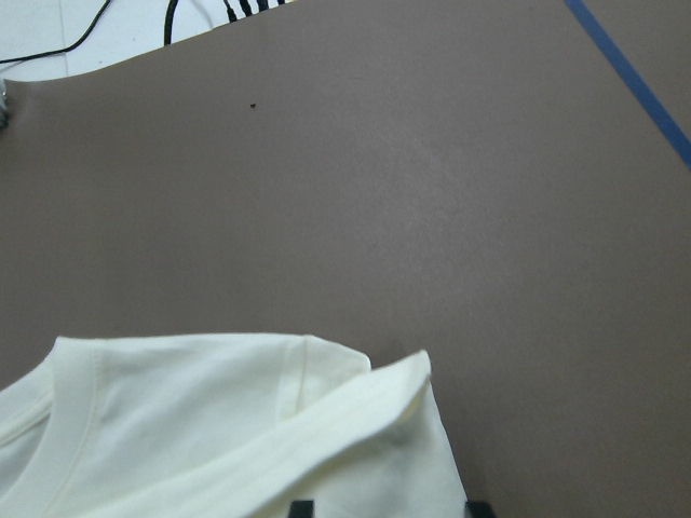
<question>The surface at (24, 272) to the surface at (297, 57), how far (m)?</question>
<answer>0.212 m</answer>
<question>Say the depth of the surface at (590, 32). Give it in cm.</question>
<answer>30.7 cm</answer>
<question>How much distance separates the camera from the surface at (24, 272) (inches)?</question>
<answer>11.3 in</answer>
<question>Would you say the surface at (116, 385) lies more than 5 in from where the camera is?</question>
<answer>yes</answer>
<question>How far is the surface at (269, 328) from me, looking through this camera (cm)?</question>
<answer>25.6 cm</answer>
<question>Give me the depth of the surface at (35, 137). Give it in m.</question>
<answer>0.328 m</answer>
